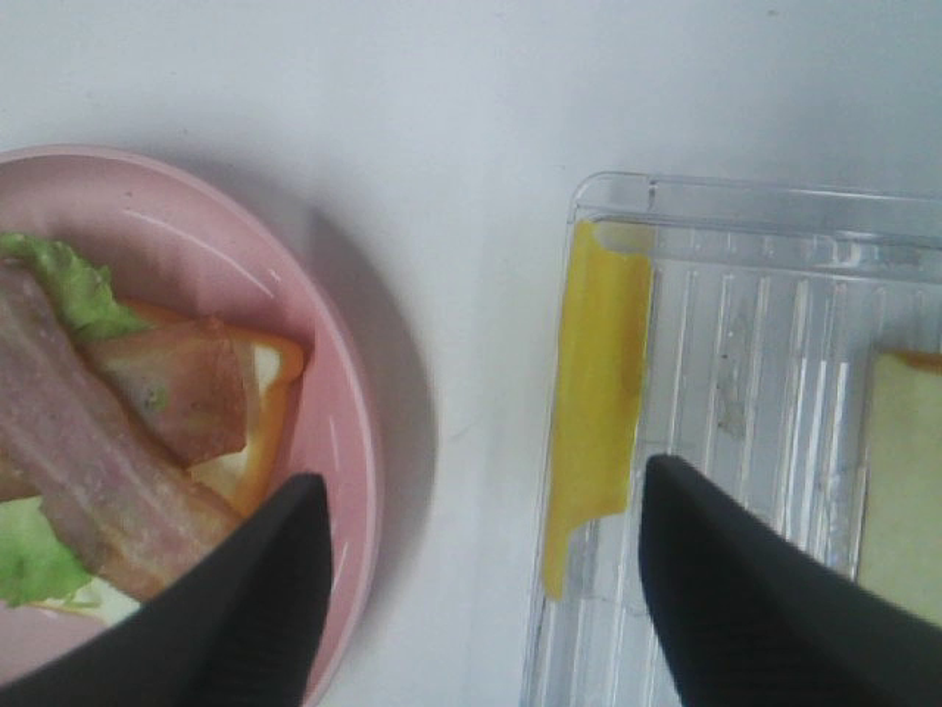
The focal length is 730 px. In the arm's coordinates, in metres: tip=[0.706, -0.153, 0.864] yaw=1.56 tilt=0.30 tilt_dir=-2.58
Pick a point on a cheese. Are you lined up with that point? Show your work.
Cheese: pixel (596, 382)
Going straight down, the gripper lands at: (525, 382)
Gap right in the picture ~ 0.022 m
Gap up in the picture ~ 0.005 m
Picture right, in the arm's axes = (cos(yaw), sin(yaw)) = (cos(1.56), sin(1.56)) = (0.011, 1.000)
Picture up, in the arm's axes = (-sin(yaw), cos(yaw)) = (-1.000, 0.011)
Move = gap right * picture right + gap up * picture up = 0.022 * (0.011, 1.000) + 0.005 * (-1.000, 0.011) = (-0.005, 0.022) m
Target = tip + move = (0.706, -0.153) + (-0.005, 0.022) = (0.701, -0.131) m
Distance to move = sqrt((-0.005)**2 + 0.022**2) = 0.023 m
Lined up (within 0.02 m)? 0.023 >= 0.02, so no
